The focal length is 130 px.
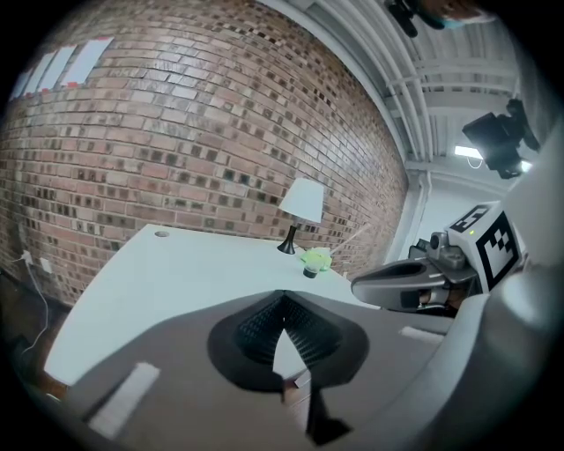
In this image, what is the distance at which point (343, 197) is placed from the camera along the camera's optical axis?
1.041 meters

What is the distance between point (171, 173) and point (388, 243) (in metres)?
3.306

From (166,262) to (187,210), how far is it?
0.986 feet

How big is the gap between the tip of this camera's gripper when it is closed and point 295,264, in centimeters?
45.5

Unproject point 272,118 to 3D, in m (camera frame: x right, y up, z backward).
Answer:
(-0.043, 0.547, -0.576)

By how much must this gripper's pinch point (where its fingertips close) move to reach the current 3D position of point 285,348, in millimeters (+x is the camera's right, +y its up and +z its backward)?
(1, -166, -76)

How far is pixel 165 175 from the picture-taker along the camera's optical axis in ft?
1.404

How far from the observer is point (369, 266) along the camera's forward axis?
1.984m

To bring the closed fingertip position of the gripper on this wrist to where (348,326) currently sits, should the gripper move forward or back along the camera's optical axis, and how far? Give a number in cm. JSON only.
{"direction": "back", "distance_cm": 6.1}

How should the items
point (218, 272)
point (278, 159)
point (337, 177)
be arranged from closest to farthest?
point (218, 272)
point (278, 159)
point (337, 177)

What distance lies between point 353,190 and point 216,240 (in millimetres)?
1154

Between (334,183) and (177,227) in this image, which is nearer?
(177,227)

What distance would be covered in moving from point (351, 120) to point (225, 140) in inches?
40.12

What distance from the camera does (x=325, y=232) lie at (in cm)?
104.2

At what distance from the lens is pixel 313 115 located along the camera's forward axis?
0.683 m

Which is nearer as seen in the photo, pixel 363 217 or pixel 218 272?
pixel 218 272

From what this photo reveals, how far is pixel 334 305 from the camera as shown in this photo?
7.1cm

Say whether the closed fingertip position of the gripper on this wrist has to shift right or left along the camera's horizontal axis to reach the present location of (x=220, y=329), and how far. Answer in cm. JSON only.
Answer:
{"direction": "left", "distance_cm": 3.6}

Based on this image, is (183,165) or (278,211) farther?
(278,211)

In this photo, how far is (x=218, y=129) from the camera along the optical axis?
477mm

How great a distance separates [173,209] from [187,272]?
1.158ft

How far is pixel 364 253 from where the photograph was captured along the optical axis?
165.2 centimetres

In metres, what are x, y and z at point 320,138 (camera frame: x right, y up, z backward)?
(0.255, 0.560, -0.757)

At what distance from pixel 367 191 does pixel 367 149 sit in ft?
1.414

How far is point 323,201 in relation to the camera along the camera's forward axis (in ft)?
3.051

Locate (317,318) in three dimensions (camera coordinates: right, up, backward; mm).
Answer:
(20, -52, -63)

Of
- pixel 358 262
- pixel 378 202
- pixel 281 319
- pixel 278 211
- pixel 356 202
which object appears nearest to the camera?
pixel 281 319
